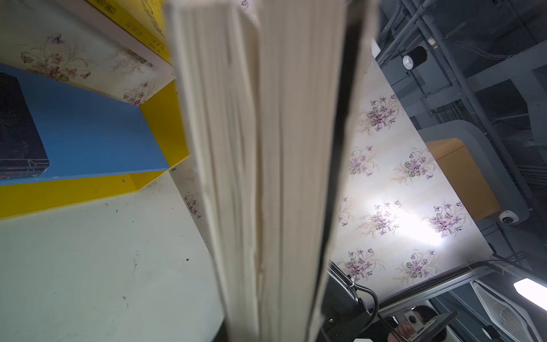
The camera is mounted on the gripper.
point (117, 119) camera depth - 48.0 centimetres.
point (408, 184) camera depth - 74.9 centimetres.
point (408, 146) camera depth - 74.3 centimetres.
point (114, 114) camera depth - 48.0 centimetres.
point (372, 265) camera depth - 77.7 centimetres.
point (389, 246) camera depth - 76.6 centimetres.
